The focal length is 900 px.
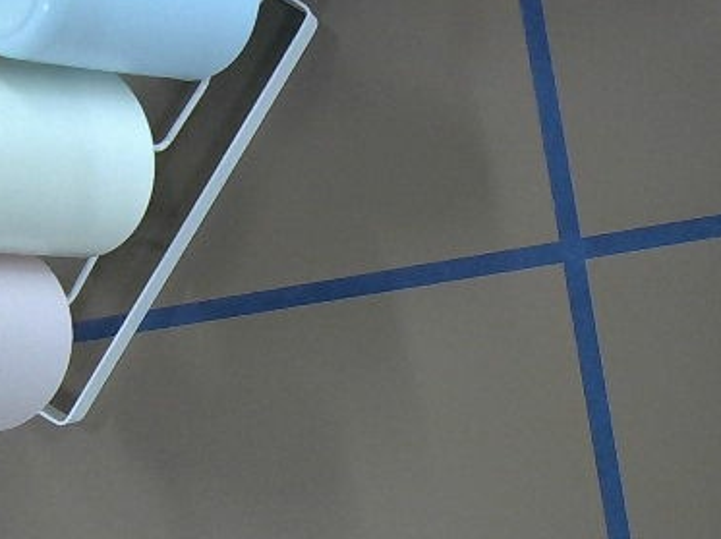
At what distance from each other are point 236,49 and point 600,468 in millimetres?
234

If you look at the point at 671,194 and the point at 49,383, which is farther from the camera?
the point at 671,194

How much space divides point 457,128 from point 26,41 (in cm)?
19.0

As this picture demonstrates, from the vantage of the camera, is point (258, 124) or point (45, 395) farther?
point (258, 124)

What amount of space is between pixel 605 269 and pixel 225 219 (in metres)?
0.179

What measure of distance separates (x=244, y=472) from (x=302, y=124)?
6.52 inches

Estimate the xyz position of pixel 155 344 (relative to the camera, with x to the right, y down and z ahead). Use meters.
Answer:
(-0.097, 0.036, 0.440)

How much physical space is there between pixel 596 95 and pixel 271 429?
0.706 ft

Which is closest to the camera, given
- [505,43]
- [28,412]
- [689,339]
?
[28,412]

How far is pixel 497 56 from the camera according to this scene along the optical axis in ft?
1.362

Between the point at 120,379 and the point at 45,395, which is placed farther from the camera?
the point at 120,379

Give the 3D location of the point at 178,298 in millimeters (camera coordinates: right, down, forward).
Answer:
(-85, 14, 439)

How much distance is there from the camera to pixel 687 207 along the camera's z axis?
39.3 cm

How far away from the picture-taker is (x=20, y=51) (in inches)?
11.88

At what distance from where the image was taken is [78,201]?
1.081 feet

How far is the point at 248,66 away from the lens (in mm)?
435

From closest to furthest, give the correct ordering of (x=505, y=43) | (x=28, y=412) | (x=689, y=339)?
(x=28, y=412)
(x=689, y=339)
(x=505, y=43)

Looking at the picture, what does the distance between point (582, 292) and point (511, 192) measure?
5.6cm

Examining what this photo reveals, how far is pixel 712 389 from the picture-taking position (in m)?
0.385

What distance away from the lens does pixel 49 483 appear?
446 millimetres

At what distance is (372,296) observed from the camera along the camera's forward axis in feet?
1.378

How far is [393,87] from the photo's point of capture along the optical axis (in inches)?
16.70

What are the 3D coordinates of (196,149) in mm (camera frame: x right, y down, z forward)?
(-76, -56, 439)
